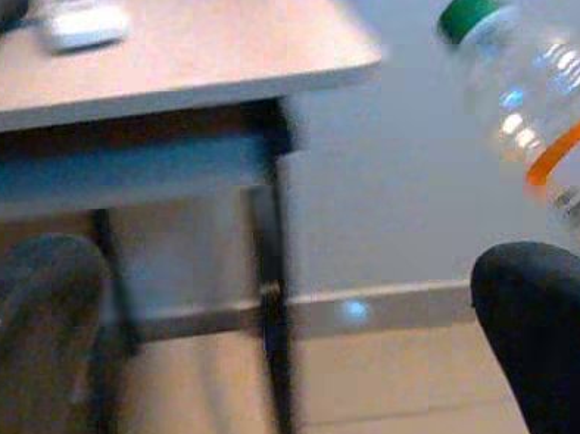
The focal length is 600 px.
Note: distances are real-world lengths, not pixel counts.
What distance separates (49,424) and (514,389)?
68mm

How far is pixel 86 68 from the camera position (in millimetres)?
326

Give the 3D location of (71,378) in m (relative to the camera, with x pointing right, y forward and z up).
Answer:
(-0.034, 0.089, -0.025)

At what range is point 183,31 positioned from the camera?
374mm

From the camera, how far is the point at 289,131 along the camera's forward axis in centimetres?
38.2

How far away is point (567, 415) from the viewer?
3.11 inches

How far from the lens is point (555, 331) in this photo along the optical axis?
0.082m

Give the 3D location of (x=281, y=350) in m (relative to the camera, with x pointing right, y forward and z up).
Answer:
(-0.009, 0.617, -0.137)

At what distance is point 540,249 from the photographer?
3.69 inches

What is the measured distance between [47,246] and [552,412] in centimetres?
7.4

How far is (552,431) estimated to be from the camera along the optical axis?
3.22 inches

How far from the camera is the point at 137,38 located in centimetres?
36.4

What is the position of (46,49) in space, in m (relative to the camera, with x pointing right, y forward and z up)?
(-0.147, 0.349, 0.101)

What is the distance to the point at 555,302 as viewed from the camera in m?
0.083
